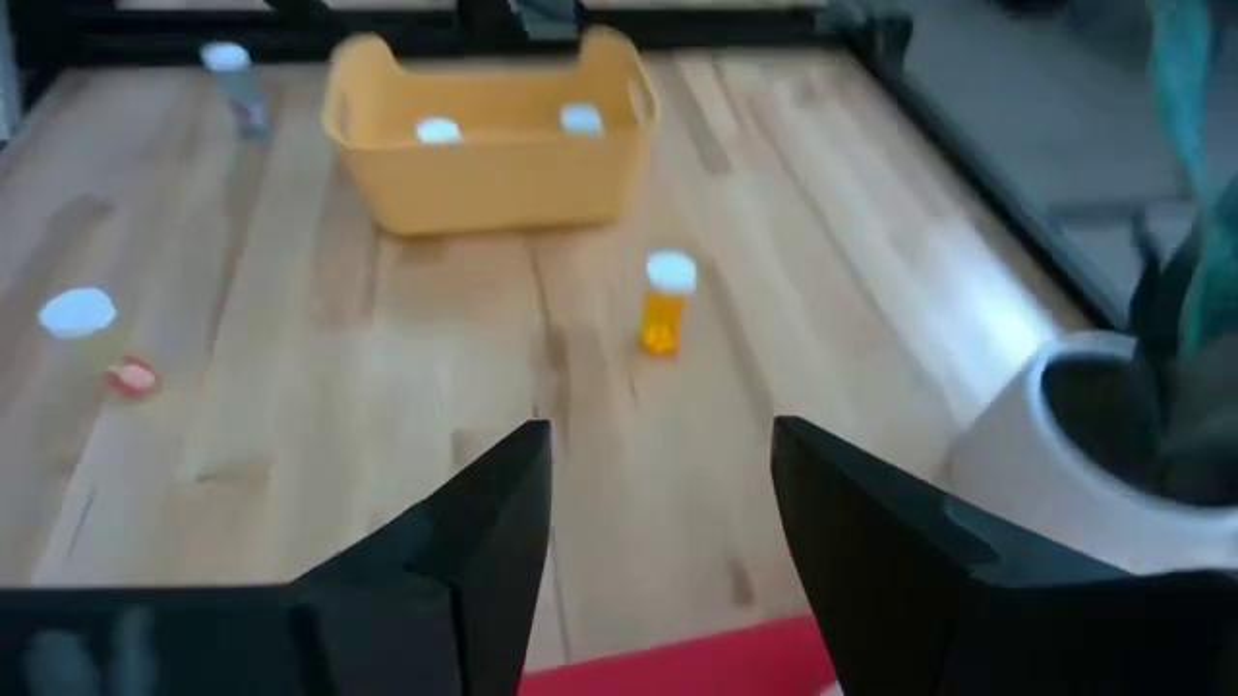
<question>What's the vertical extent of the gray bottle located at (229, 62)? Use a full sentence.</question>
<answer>In this pose, the height of the gray bottle located at (229, 62) is 6.0 centimetres.</answer>
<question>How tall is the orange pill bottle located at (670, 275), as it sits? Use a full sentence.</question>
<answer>The orange pill bottle located at (670, 275) stands 6.0 centimetres high.</answer>
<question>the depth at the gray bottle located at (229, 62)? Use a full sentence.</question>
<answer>From the viewpoint of this photo, the gray bottle located at (229, 62) is 44.3 centimetres away.</answer>
